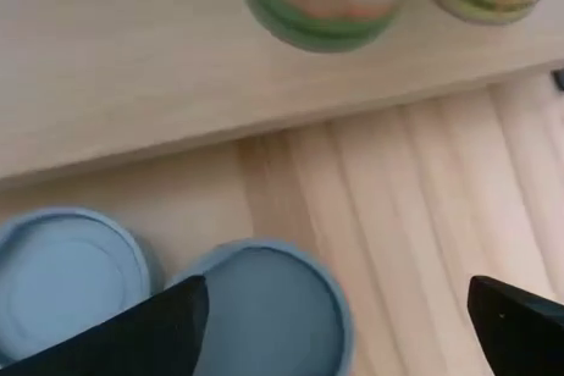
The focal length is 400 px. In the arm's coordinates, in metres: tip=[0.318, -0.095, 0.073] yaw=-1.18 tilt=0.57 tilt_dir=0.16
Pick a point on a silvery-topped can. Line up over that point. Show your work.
Silvery-topped can: at (319, 25)
Spot straight below the gripper: (322, 290)
Offset right in the image ≈ -0.004 m
Offset up in the image ≈ 0.093 m
Image right, in the arm's axes = (cos(yaw), sin(yaw)) = (cos(-1.18), sin(-1.18)) = (0.381, -0.925)
Image up, in the arm's axes = (-sin(yaw), cos(yaw)) = (0.925, 0.381)
Move = offset right * image right + offset up * image up = -0.004 * (0.381, -0.925) + 0.093 * (0.925, 0.381) = (0.085, 0.039) m
Target = tip + move = (0.318, -0.095) + (0.085, 0.039) = (0.403, -0.056) m
Distance to move = sqrt(0.085^2 + 0.039^2) = 0.094 m
Lined up already (within 0.02 m)? 0.094 >= 0.02, so no
